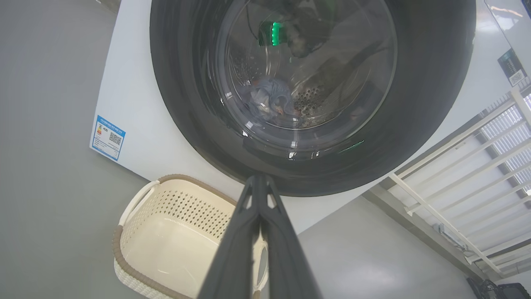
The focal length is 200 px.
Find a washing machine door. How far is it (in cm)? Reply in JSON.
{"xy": [415, 124], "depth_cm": 33.5}
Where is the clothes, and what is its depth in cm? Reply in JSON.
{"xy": [270, 96], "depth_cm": 44.4}
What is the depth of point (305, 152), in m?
0.420
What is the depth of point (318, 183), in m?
0.424
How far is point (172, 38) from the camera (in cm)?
30.3
